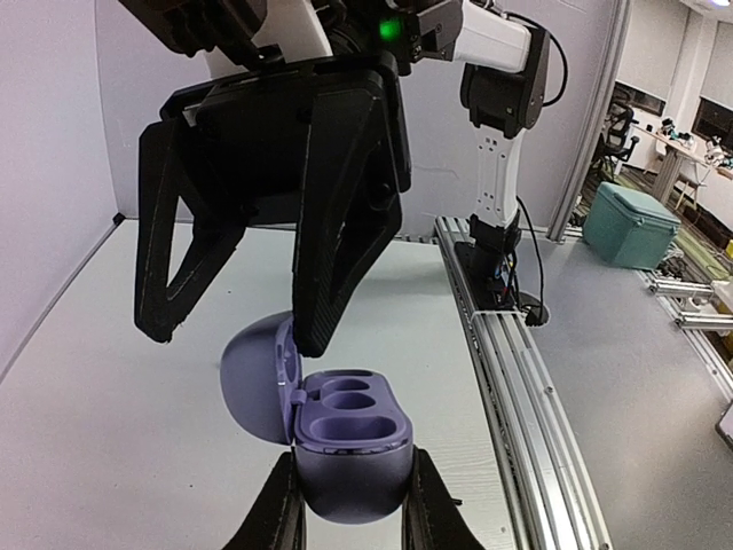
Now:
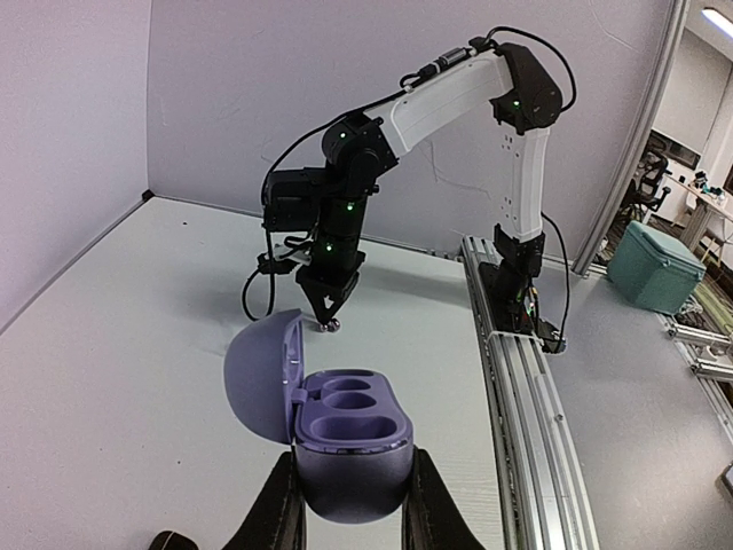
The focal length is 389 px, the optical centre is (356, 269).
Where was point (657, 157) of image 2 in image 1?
[622, 108]
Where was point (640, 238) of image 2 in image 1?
[612, 200]
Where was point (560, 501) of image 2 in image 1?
[558, 471]
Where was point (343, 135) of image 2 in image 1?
moved
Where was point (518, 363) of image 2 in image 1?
[503, 340]
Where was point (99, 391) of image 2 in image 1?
[103, 427]
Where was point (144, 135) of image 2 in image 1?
[107, 159]
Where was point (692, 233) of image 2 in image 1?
[665, 179]
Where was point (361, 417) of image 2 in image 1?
on the gripper
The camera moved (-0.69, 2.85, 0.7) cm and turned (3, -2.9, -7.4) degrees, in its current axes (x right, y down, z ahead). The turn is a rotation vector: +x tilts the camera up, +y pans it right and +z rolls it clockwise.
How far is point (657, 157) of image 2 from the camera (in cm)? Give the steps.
Match in image 1: (622, 108)
Lens distortion: too large to triangulate
Estimated depth ≈ 324.8 cm
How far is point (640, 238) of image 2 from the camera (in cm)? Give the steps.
Match in image 1: (612, 200)
Lens distortion: too large to triangulate
Estimated depth ≈ 75.4 cm
